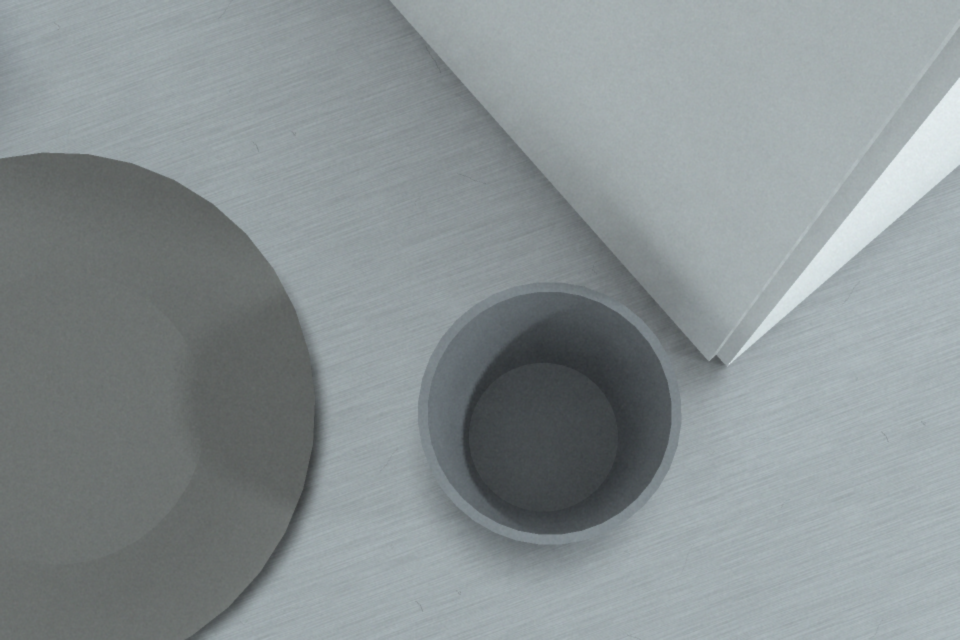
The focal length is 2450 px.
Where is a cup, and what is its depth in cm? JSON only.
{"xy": [549, 413], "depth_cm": 83.6}
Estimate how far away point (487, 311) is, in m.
0.761
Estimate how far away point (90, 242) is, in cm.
84.0
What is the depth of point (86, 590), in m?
0.823
